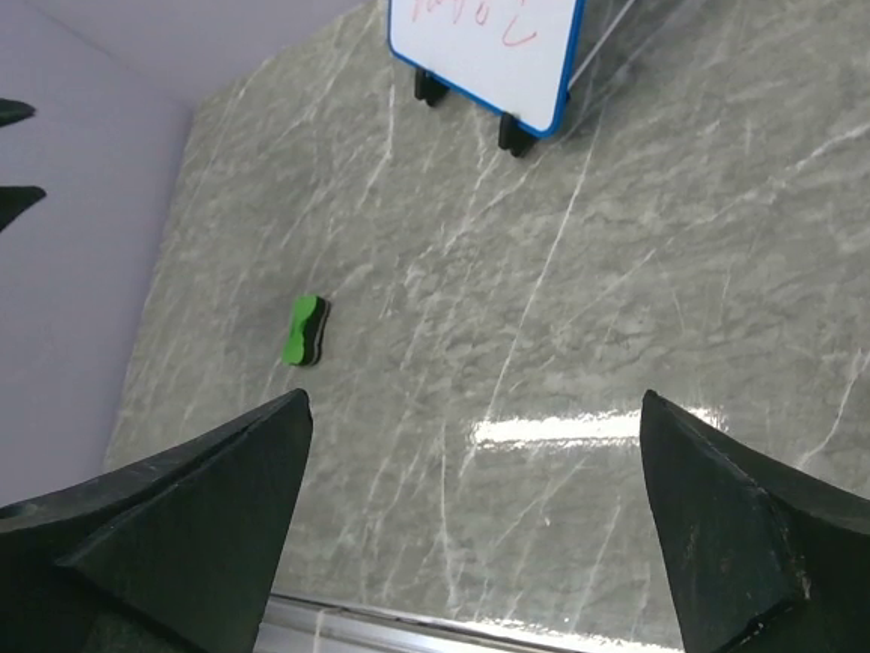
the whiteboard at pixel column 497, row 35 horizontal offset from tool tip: 5 millimetres to the right
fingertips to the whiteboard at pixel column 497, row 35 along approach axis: 430 millimetres
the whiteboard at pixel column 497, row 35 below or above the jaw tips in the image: above
